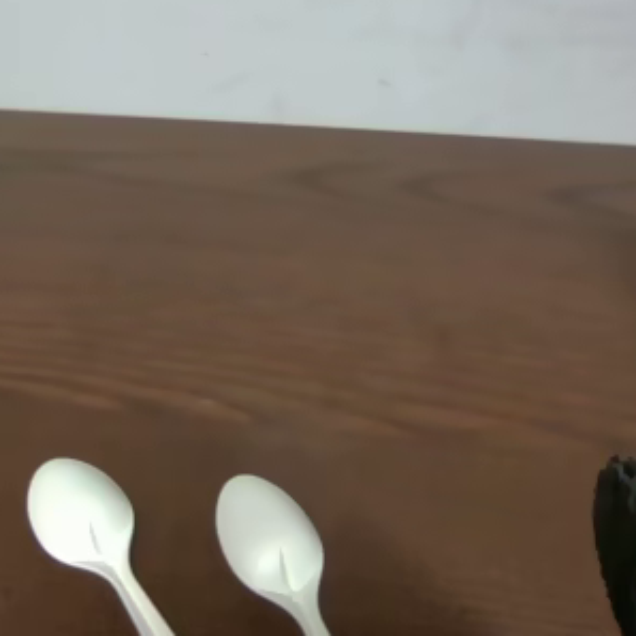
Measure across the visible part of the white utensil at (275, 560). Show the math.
True size ≈ 3.3 cm
Opposite edges: (250, 586), (310, 526)
Size in pixels = √((310 − 250)² + (586 − 526)²) = 85 px
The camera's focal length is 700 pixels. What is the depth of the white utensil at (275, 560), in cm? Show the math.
Depth = focal length × true size / size in pixels = 700 × 3.3 / 85 = 27.2 cm
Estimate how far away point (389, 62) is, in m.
0.566
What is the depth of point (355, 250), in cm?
44.7
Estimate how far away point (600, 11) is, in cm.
52.7
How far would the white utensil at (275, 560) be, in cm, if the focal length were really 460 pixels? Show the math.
Depth = focal length × true size / size in pixels = 460 × 3.3 / 85 = 17.9 cm
